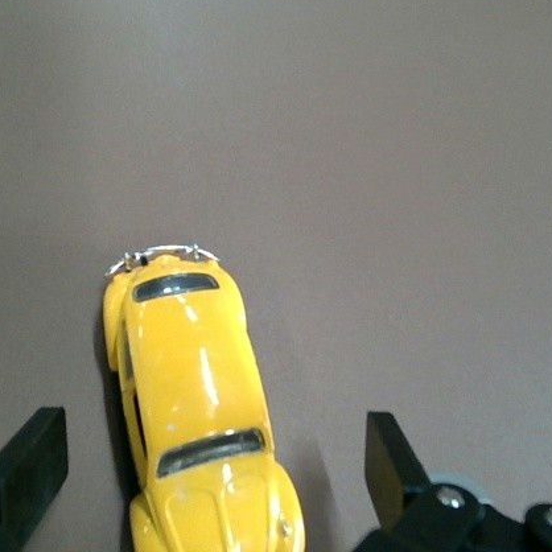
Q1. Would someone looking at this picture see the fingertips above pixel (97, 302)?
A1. no

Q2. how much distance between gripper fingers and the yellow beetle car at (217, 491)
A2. 2.8 centimetres

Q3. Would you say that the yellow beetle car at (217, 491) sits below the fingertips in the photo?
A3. yes

